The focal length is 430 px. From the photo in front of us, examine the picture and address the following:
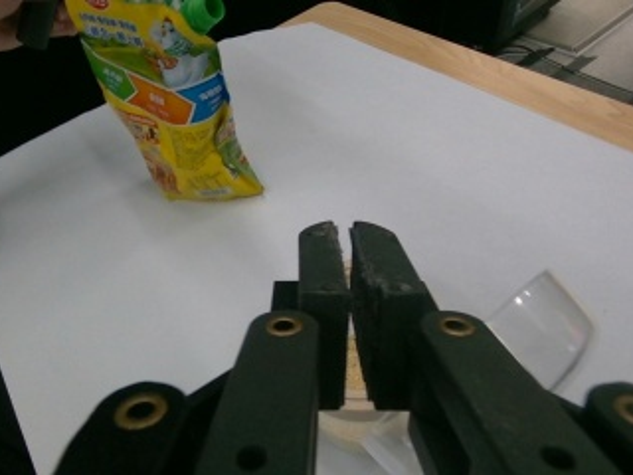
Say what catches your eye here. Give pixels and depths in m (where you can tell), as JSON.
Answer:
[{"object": "jar", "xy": [357, 424]}, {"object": "pouch", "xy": [173, 109], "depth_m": 0.317}, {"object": "lid", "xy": [541, 321], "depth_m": 0.290}]

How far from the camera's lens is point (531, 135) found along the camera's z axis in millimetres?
401

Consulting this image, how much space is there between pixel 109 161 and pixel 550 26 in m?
1.88

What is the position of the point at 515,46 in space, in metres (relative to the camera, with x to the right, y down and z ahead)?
(0.776, -0.745, 1.678)

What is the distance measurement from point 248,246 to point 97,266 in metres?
0.14

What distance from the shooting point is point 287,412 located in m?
0.05

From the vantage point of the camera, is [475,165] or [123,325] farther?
[475,165]

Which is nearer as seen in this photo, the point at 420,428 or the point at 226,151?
the point at 420,428

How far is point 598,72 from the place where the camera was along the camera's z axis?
1.50 metres

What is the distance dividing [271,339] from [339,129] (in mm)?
402

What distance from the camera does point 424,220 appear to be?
0.36m

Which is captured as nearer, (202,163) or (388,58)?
(202,163)

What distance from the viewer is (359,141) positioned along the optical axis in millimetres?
432

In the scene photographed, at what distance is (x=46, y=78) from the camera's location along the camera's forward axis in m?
0.84

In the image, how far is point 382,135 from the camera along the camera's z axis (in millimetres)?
432

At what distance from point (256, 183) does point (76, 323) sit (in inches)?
7.50

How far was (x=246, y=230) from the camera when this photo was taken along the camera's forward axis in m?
0.38

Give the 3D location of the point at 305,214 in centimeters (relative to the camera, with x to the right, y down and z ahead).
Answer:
(-1.0, -2.0, 38.1)
